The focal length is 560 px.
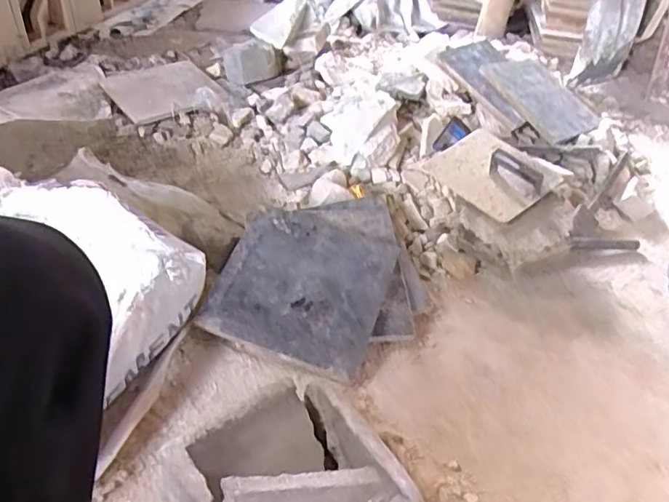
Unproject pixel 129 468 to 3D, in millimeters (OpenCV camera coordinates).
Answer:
(-247, 262, 678)

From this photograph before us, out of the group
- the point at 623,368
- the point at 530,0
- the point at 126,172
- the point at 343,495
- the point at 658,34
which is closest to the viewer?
the point at 343,495

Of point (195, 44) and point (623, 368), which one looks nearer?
point (623, 368)

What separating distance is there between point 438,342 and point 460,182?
0.327 metres

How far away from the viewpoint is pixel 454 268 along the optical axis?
97.6cm

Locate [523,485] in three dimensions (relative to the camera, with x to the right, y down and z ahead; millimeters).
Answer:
(243, 302, 725)

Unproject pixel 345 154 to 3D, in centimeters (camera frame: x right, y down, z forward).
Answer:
(2.1, -18.8, 110.0)

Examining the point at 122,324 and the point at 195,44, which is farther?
the point at 195,44

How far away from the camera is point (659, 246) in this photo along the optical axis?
3.578 ft

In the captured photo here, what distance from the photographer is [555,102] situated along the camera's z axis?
128.4 cm

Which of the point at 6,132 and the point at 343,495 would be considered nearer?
the point at 343,495

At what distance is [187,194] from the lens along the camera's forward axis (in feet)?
3.533

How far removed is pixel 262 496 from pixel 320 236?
445 millimetres

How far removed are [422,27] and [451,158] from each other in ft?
2.990

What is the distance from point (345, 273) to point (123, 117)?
26.98 inches

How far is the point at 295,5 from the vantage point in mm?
1398

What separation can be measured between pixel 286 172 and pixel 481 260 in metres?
0.429

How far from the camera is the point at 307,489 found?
1.929ft

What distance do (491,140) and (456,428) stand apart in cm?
54.5

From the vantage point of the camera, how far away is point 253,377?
815 mm

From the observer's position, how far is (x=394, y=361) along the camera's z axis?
0.838 metres

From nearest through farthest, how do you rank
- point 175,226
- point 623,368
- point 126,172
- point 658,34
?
point 623,368, point 175,226, point 126,172, point 658,34

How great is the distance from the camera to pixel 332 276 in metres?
0.876
